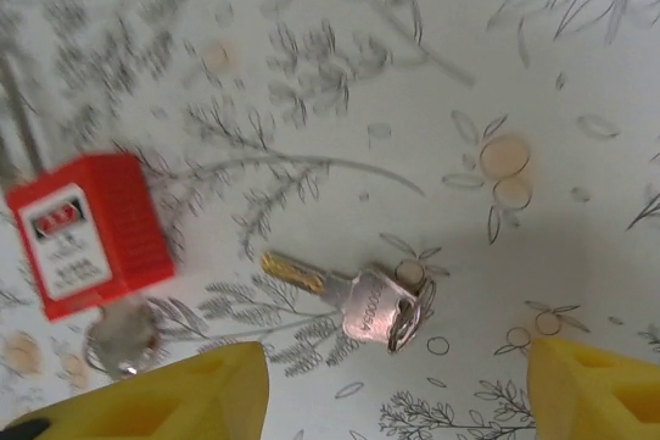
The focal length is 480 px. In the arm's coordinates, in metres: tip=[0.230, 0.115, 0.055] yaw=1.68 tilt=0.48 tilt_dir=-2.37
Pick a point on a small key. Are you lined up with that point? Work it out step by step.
Small key: pixel (385, 313)
Where the gripper would land: (444, 296)
Gap right in the picture ~ -0.018 m
Gap up in the picture ~ -0.006 m
Picture right, in the arm's axes = (cos(yaw), sin(yaw)) = (cos(1.68), sin(1.68)) = (-0.109, 0.994)
Picture up, in the arm's axes = (-sin(yaw), cos(yaw)) = (-0.994, -0.109)
Move = gap right * picture right + gap up * picture up = -0.018 * (-0.109, 0.994) + (-0.006) * (-0.994, -0.109) = (0.008, -0.017) m
Goal = tip + move = (0.230, 0.115) + (0.008, -0.017) = (0.238, 0.098) m
Length of the move = sqrt(0.008**2 + (-0.017)**2) = 0.019 m
Lined up (within 0.02 m)? 0.019 < 0.02, so yes
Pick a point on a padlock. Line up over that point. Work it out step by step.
Padlock: pixel (88, 224)
Where the gripper would land: (444, 296)
Gap right in the picture ~ -0.104 m
Gap up in the picture ~ 0.020 m
Picture right, in the arm's axes = (cos(yaw), sin(yaw)) = (cos(1.68), sin(1.68)) = (-0.109, 0.994)
Picture up, in the arm's axes = (-sin(yaw), cos(yaw)) = (-0.994, -0.109)
Move = gap right * picture right + gap up * picture up = -0.104 * (-0.109, 0.994) + 0.020 * (-0.994, -0.109) = (-0.009, -0.106) m
Goal = tip + move = (0.230, 0.115) + (-0.009, -0.106) = (0.221, 0.009) m
Length of the move = sqrt((-0.009)**2 + (-0.106)**2) = 0.106 m
Lined up before moving (within 0.02 m)? 0.106 >= 0.02, so no
